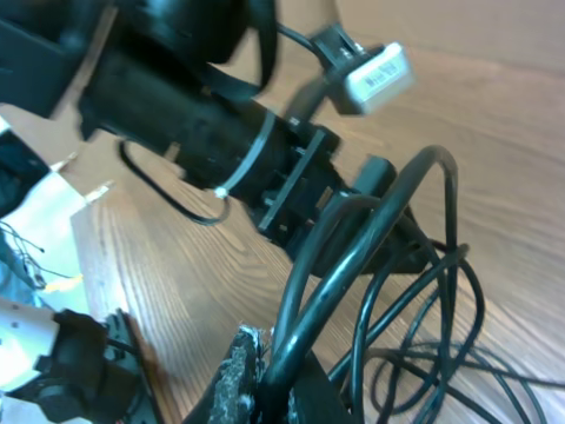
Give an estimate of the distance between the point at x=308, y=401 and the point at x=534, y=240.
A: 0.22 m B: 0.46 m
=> B: 0.46 m
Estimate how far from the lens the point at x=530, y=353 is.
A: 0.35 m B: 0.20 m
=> A: 0.35 m
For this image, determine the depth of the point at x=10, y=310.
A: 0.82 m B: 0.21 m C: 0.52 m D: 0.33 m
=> D: 0.33 m
